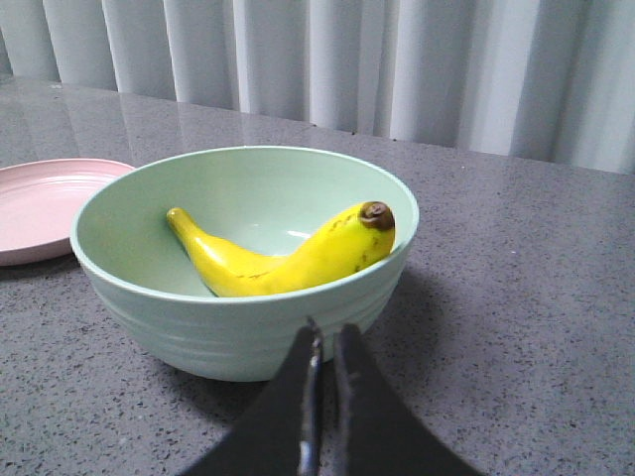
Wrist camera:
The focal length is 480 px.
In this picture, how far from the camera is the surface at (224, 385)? 28.3 centimeters
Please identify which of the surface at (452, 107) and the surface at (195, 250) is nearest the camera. the surface at (195, 250)
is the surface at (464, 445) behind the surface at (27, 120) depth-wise no
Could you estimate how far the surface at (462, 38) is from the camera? 61.5 centimeters
